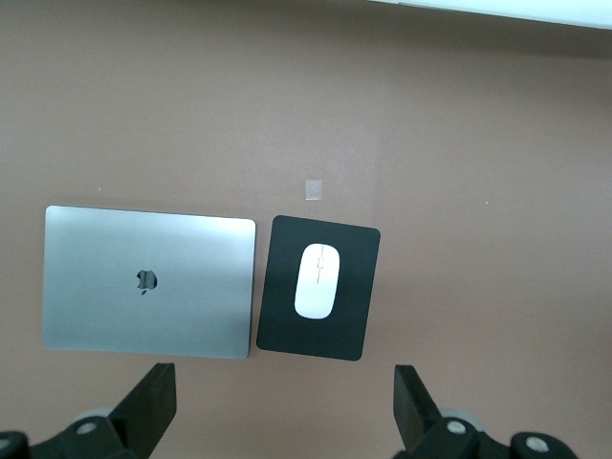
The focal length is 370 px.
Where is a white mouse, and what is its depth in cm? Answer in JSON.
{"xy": [319, 265], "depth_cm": 56.1}
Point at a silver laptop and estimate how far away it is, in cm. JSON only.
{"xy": [149, 282], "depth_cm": 54.0}
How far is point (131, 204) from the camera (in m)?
0.544
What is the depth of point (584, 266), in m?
0.581
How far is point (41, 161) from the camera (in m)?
0.534
